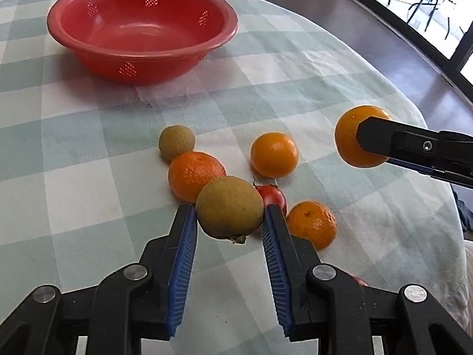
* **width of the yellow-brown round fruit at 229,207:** 2.7 cm
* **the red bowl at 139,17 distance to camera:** 35.7 cm
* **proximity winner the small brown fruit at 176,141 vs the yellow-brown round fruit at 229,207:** the yellow-brown round fruit
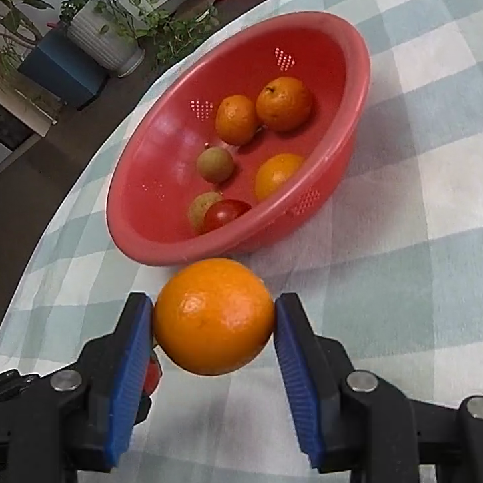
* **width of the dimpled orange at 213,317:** 3.5 cm
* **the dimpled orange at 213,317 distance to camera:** 10.9 cm
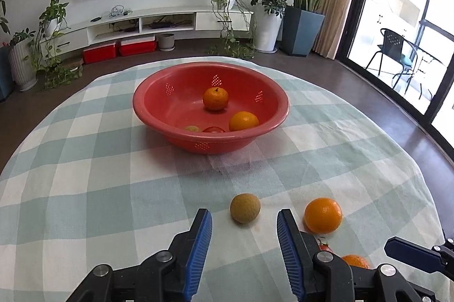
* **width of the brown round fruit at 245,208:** 2.8 cm
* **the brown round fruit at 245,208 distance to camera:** 18.9 cm
